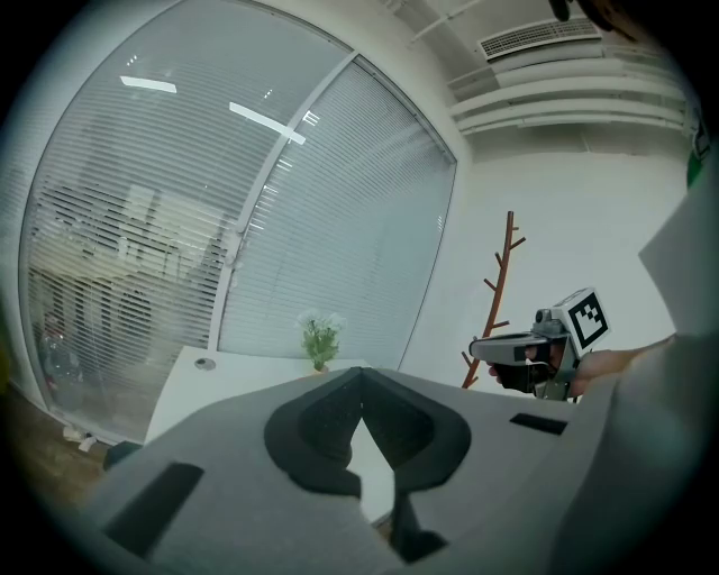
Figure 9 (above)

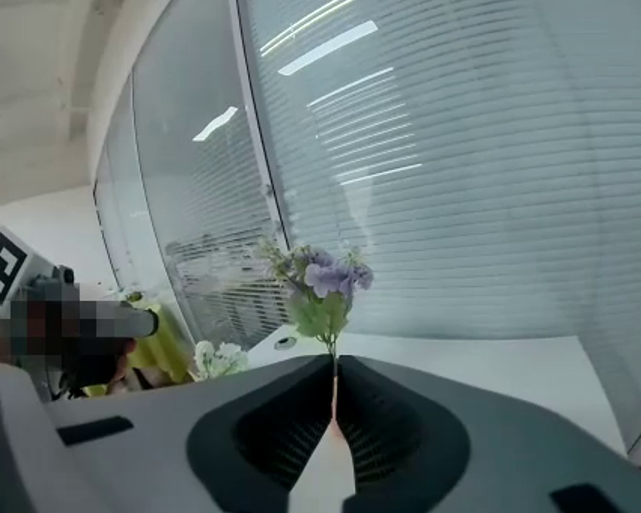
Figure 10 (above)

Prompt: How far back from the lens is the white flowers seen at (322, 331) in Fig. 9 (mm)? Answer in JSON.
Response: {"answer_mm": 420}

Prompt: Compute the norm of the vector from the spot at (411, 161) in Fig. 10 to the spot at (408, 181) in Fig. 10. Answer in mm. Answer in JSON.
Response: {"answer_mm": 40}

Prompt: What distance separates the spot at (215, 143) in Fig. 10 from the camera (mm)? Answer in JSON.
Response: {"answer_mm": 712}

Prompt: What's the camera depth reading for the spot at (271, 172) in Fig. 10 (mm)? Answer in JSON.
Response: {"answer_mm": 606}

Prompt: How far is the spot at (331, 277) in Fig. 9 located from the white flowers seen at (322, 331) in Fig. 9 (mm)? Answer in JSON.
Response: {"answer_mm": 332}

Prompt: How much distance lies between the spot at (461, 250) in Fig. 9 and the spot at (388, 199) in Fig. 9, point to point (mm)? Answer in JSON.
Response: {"answer_mm": 664}

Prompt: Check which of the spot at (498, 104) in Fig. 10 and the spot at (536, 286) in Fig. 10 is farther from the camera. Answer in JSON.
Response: {"answer": "spot at (536, 286) in Fig. 10"}

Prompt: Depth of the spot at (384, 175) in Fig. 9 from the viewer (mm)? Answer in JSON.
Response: {"answer_mm": 773}

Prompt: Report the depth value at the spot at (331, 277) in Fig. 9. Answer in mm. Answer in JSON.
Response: {"answer_mm": 711}

